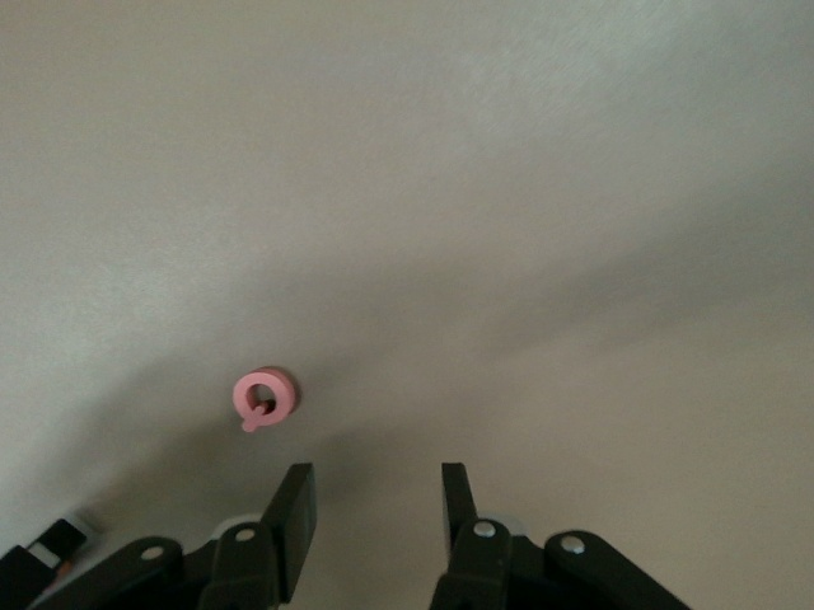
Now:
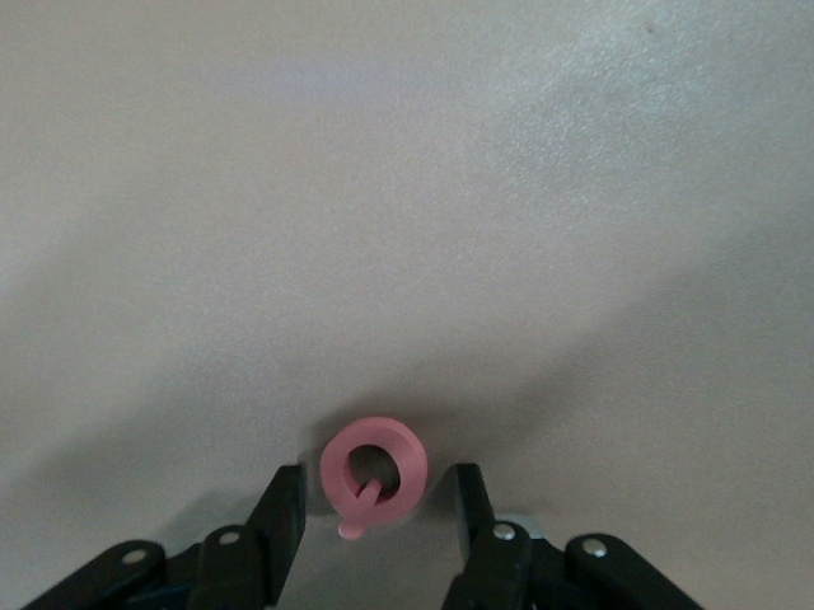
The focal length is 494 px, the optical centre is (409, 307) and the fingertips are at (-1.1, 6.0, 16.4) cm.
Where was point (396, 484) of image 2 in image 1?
[276, 405]
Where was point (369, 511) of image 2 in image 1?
[259, 418]
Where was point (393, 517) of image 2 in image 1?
[273, 421]
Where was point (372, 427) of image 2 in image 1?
[260, 375]
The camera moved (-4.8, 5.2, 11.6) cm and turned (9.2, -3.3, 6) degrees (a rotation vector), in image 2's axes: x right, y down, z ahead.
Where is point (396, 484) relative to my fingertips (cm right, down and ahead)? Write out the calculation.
In image 1: (276, 405)
Lens distortion: small
Corrected for the turn = (276, 405) rotated by (-9.2, 3.3, -6) degrees = (316, 501)
Shift in x = 316 - 396 = -80 px
Pixels from centre = 316 - 409 = -93 px
Depth = (focal length * move right - pixels from centre * move ahead) / shift = (494 * (-4.8) - (-93) * 11.6) / (-80) = (-2371.2 - (-1078.8)) / (-80) = -1292.4 / (-80) = 16.2 cm
Right of the camera = (x - centre x) * depth / focal length = (396 - 409) * 16.2 / 494 = -0.4 cm
Down from the camera = (y - centre y) * depth / focal length = (484 - 307) * 16.2 / 494 = 5.8 cm
From the fingertips = (right, down, depth) - fingertips = (-0.4, 5.8, 16.2) - (-1.1, 6.0, 16.4) = (0.7, -0.2, -0.2) cm
Would the fingertips close on that exact spot? yes
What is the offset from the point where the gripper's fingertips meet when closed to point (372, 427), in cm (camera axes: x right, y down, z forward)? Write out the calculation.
In image 1: (260, 375)
Lens distortion: small
Corrected for the turn = (260, 375) rotated by (-9.2, 3.3, -6) degrees = (298, 471)
Shift in x = 298 - 372 = -74 px
Pixels from centre = 298 - 409 = -111 px
Depth = (focal length * move right - pixels from centre * move ahead) / shift = (494 * (-4.8) - (-111) * 11.6) / (-74) = (-2371.2 - (-1287.6)) / (-74) = -1083.6 / (-74) = 14.6 cm
Right of the camera = (x - centre x) * depth / focal length = (372 - 409) * 14.6 / 494 = -1.1 cm
Down from the camera = (y - centre y) * depth / focal length = (427 - 307) * 14.6 / 494 = 3.5 cm
From the fingertips = (right, down, depth) - fingertips = (-1.1, 3.5, 14.6) - (-1.1, 6.0, 16.4) = (0.0, -2.5, -1.8) cm
Would the fingertips close on that exact spot? no
